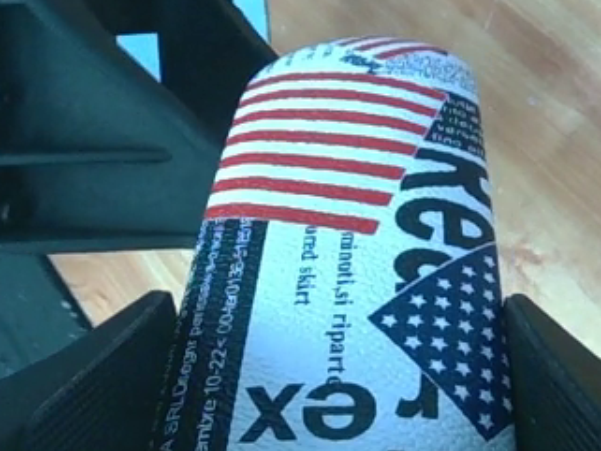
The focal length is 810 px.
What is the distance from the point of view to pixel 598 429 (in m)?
0.084

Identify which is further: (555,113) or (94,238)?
(555,113)

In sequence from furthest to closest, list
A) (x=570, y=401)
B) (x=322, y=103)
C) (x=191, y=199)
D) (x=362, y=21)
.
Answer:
(x=362, y=21), (x=191, y=199), (x=322, y=103), (x=570, y=401)

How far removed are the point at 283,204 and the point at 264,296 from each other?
0.056 feet

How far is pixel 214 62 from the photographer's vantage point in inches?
11.02

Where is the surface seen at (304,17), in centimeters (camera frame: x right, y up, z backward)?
(0.2, 9.5, -36.8)

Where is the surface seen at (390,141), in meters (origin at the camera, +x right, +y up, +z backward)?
(0.016, 0.015, -0.140)

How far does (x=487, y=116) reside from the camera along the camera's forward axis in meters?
0.313

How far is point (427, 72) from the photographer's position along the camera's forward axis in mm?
154

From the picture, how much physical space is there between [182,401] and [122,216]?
91mm

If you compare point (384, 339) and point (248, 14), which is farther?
point (248, 14)

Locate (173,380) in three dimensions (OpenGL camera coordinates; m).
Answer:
(-0.020, -0.025, -0.131)

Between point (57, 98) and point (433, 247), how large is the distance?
0.114 metres

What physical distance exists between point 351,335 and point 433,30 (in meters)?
0.229

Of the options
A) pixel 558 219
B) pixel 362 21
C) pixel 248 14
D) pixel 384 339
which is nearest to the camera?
pixel 384 339

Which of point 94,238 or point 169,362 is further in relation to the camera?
point 94,238

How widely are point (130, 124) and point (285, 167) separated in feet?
0.234

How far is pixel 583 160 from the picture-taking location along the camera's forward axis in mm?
289

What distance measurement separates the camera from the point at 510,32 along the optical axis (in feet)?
1.007

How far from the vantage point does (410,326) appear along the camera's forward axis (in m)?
0.126

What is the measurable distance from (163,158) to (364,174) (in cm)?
7.7

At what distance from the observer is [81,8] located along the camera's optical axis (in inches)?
7.85

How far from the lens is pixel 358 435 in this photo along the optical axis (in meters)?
0.117
